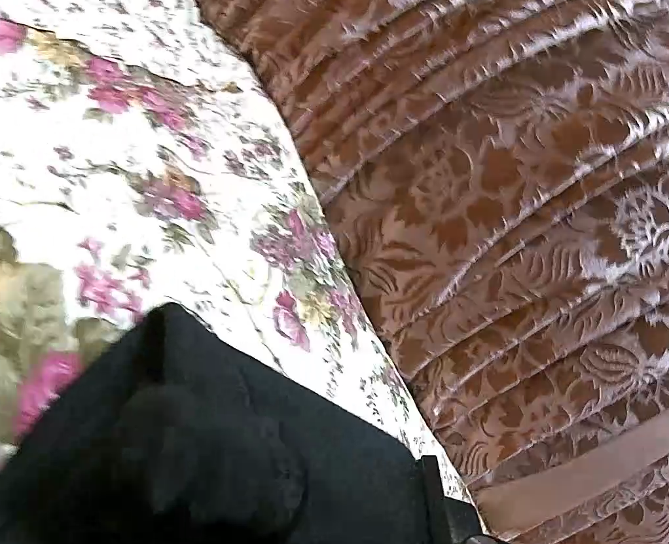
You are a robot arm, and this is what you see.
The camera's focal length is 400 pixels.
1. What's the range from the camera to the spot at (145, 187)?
26.9 centimeters
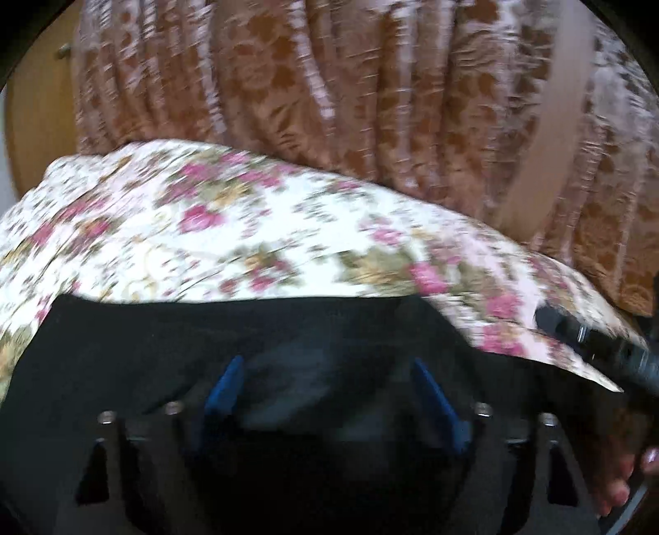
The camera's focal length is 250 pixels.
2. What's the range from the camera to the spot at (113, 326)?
13.2 centimeters
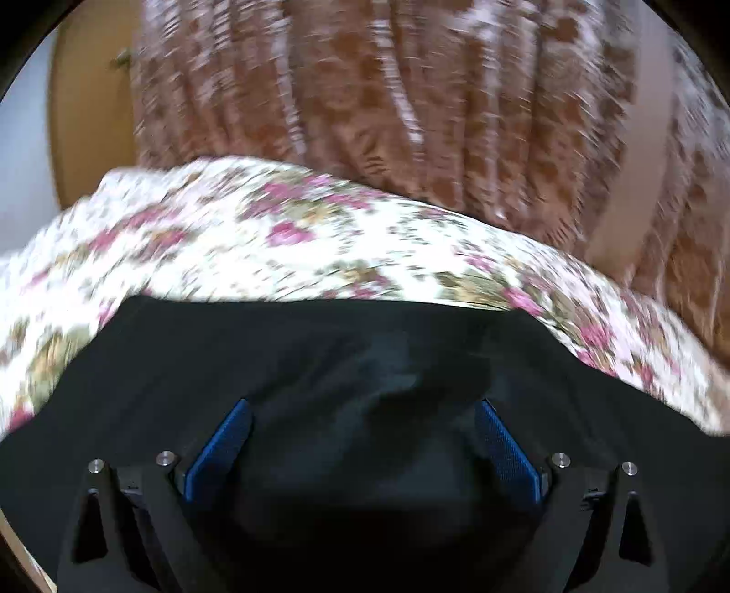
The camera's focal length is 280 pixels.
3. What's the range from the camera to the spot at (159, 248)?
25.4 centimeters
